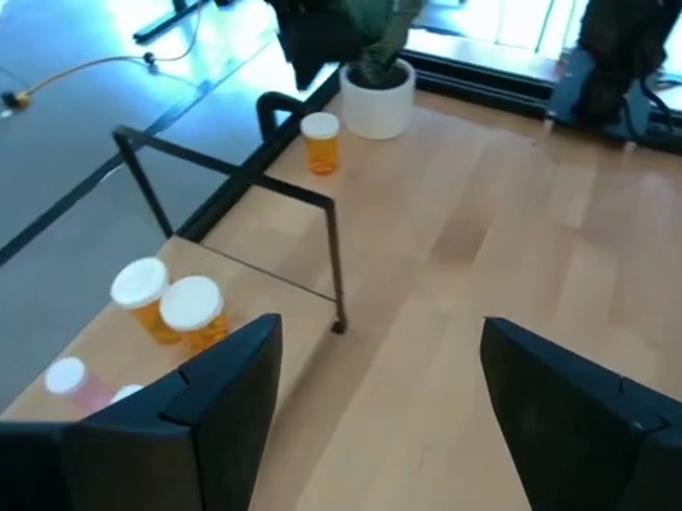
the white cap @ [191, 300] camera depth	34.9 cm
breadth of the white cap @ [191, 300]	4.5 cm
